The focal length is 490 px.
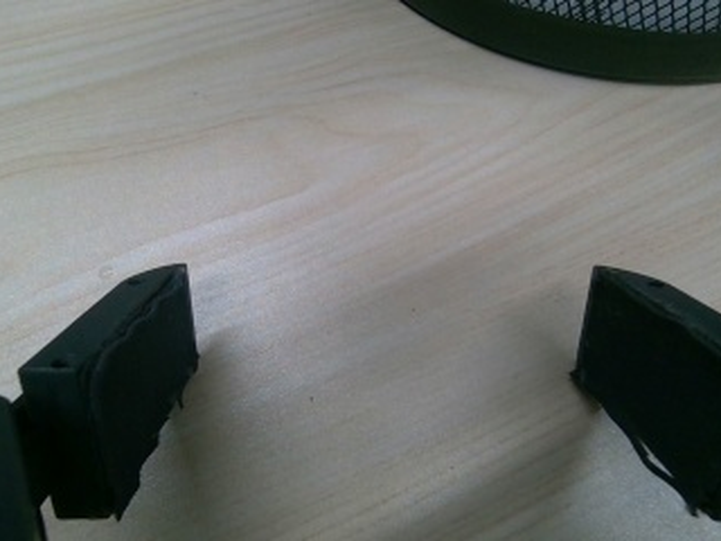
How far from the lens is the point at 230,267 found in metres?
0.082

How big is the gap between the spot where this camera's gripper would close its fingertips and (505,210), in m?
0.036

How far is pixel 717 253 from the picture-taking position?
0.089 meters

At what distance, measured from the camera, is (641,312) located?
0.058 metres

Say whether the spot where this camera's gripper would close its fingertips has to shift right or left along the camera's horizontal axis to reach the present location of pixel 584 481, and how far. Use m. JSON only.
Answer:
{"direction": "right", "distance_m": 0.026}

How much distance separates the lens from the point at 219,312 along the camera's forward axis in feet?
0.257

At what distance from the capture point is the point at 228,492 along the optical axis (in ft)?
0.219

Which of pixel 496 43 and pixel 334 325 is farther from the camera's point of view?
pixel 496 43

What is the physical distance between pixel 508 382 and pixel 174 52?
94 millimetres

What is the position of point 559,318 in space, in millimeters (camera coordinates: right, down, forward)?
(33, 8, 82)

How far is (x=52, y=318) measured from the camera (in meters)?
0.076

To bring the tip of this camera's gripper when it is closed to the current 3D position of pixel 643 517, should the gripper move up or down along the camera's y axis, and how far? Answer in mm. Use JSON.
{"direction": "down", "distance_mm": 27}

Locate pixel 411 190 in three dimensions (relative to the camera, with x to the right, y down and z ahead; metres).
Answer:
(0.009, -0.015, 0.092)

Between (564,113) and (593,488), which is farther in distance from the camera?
(564,113)

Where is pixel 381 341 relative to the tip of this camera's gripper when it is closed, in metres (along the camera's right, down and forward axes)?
(-0.003, 0.004, -0.036)

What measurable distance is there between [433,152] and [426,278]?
0.028m

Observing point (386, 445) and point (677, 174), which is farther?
point (677, 174)

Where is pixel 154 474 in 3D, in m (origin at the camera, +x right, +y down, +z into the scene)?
(-0.029, 0.028, 0.067)

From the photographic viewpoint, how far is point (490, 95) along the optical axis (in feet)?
0.342

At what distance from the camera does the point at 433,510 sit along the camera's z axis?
67 mm

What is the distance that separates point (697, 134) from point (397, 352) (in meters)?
0.080

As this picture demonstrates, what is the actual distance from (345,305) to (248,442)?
2.6cm

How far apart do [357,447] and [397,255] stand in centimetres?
3.2

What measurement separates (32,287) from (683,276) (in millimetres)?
111

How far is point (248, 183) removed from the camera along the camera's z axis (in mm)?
90
